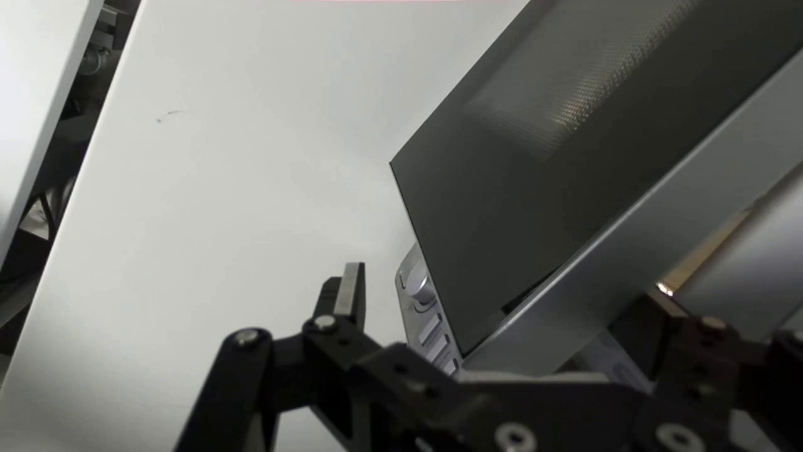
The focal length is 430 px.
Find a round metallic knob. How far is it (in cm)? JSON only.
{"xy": [419, 287], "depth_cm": 30.7}
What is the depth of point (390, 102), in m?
0.347
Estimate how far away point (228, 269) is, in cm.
38.8
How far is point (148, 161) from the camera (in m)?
0.345
